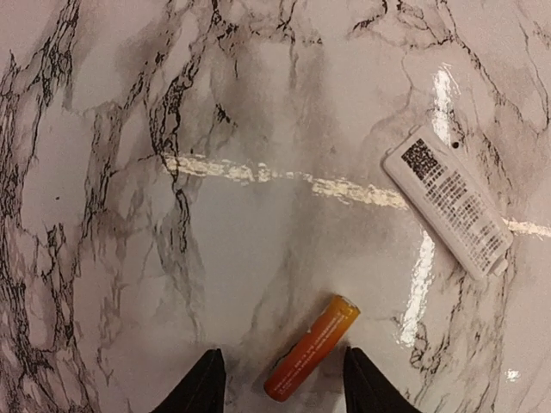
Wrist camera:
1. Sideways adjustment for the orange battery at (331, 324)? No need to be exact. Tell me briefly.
About 15 millimeters right.
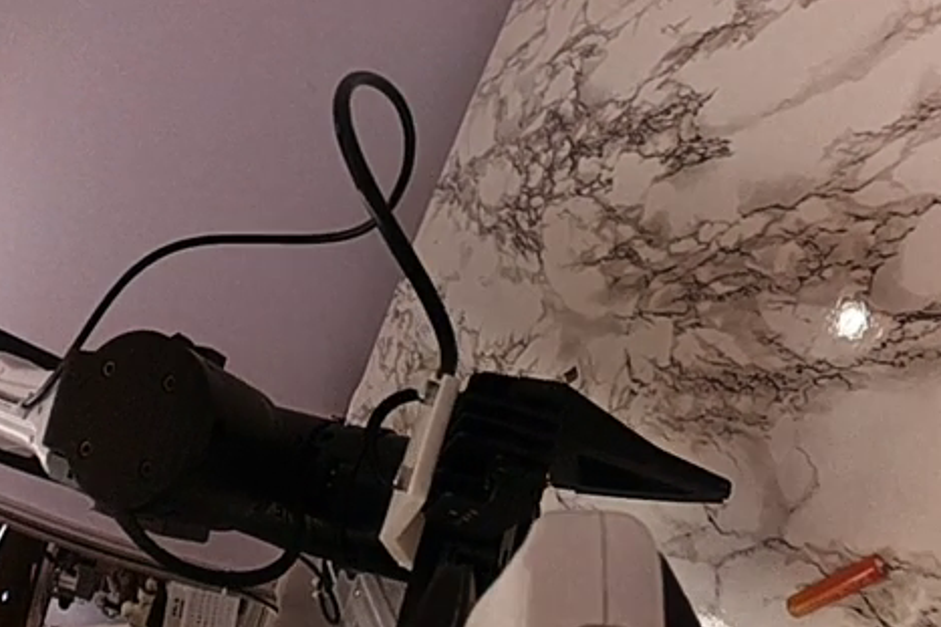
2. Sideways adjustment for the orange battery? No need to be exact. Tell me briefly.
About 121 millimeters right.
